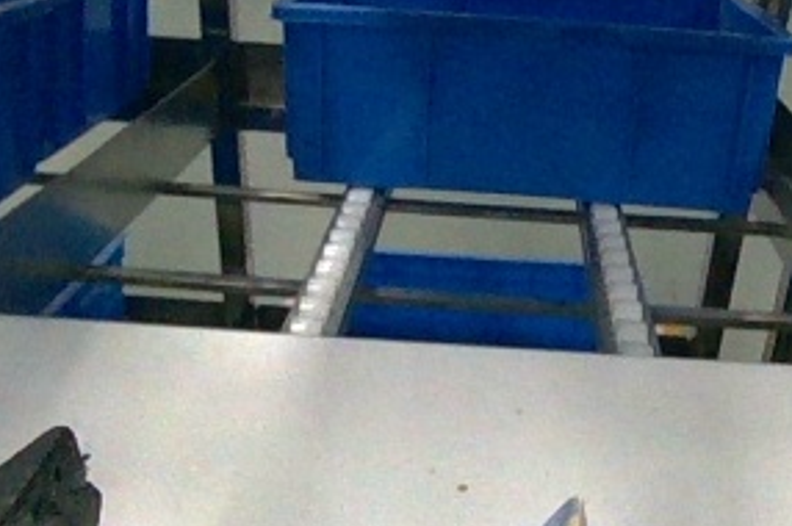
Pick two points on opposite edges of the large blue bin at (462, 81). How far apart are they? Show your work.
Physical size ≈ 43.8 cm
Endpoints: (287, 69), (773, 104)
Size in the image = √((773 - 287)² + (104 - 69)²) = 487 px
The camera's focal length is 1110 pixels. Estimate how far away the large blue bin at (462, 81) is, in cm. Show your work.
Distance from the camera = focal length · physical size / size in the image = 1110 · 43.8 / 487 = 99.8 cm
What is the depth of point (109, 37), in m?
1.18
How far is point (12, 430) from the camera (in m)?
0.56
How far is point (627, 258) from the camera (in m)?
0.91
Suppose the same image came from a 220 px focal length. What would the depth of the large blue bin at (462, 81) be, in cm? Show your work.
Distance from the camera = focal length · physical size / size in the image = 220 · 43.8 / 487 = 19.8 cm
